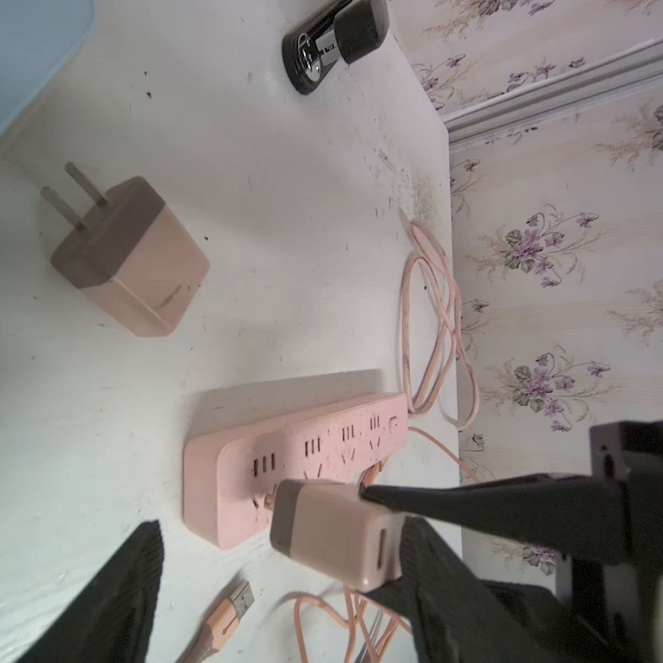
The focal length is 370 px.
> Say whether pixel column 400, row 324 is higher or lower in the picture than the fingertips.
higher
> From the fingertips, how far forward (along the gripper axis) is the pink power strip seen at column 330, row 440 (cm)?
11.3cm
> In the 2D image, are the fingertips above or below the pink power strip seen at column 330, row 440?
below
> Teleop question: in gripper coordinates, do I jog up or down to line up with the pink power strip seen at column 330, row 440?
down
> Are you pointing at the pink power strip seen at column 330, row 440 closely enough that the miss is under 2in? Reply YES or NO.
NO
